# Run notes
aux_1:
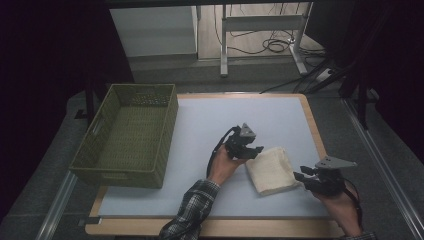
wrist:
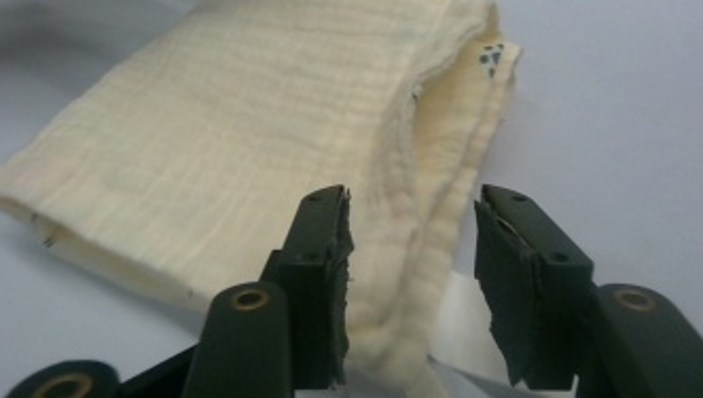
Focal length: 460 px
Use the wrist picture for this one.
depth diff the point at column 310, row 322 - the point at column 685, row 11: -13.9 cm.
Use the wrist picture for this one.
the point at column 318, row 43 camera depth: 18.6 cm.
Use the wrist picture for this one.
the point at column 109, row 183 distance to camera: 16.7 cm.
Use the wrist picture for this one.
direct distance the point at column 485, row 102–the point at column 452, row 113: 1.4 cm.
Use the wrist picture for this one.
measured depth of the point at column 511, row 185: 17.1 cm.
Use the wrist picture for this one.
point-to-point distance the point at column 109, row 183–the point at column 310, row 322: 12.4 cm.
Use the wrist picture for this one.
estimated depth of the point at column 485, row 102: 16.8 cm.
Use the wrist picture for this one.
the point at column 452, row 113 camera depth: 16.6 cm.
